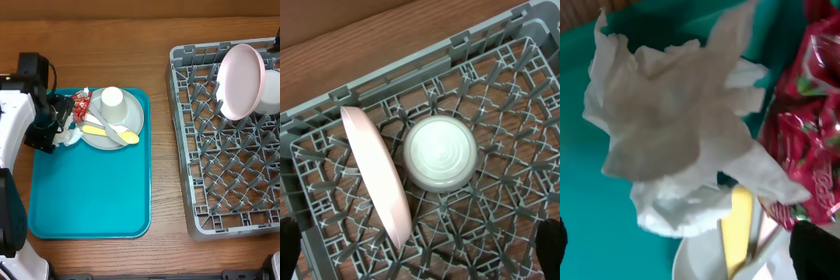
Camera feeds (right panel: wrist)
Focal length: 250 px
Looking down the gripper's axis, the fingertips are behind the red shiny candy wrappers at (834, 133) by 41 millimetres.
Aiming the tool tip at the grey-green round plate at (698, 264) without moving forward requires 16 millimetres right and 100 millimetres down.
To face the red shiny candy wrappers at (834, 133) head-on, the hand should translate 77 millimetres right and 21 millimetres up.
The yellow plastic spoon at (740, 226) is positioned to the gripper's right.
